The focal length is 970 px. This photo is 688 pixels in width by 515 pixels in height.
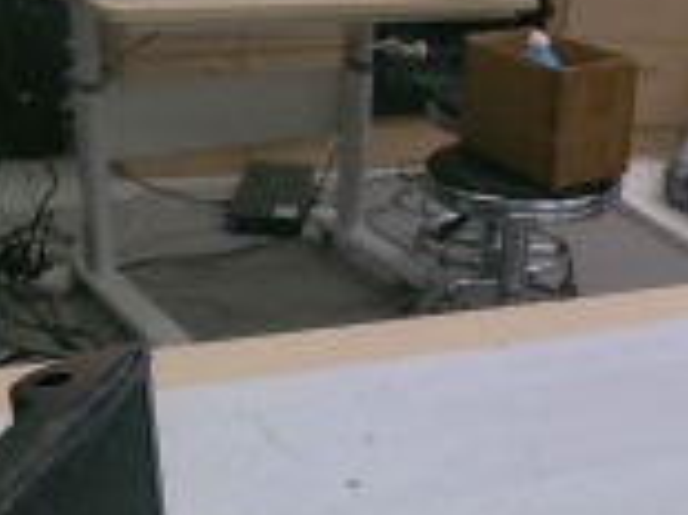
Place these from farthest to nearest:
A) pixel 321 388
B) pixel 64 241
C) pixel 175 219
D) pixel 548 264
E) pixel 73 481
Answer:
pixel 175 219
pixel 64 241
pixel 548 264
pixel 321 388
pixel 73 481

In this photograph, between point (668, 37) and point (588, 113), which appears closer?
point (588, 113)

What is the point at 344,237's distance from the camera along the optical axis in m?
2.301

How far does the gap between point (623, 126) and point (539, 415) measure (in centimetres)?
110.6

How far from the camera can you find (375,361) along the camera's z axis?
19.37 inches

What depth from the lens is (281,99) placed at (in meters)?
2.134

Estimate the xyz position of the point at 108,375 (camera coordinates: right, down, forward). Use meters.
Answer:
(-0.022, 0.011, 0.091)

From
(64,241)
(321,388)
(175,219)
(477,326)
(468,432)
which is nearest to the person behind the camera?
(468,432)

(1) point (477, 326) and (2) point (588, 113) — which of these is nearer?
(1) point (477, 326)

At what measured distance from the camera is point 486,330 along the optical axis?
0.529m

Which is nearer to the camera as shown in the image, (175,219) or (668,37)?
(175,219)

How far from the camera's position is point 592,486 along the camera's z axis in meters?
0.390

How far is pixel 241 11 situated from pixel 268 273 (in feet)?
2.641

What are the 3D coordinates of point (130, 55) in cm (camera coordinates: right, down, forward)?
(-51.6, -49.0, 249.0)

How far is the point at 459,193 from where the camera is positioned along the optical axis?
1.472 m

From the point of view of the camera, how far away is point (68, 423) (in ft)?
0.264

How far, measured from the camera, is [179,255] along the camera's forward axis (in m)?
2.245

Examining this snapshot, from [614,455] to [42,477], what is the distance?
0.374 m

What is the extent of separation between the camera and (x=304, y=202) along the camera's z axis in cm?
246.9

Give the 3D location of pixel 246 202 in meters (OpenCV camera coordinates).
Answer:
(-0.236, -0.132, 2.465)

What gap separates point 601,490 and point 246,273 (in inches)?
71.33

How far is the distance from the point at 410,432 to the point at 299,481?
6.2 cm

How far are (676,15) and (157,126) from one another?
1810 millimetres
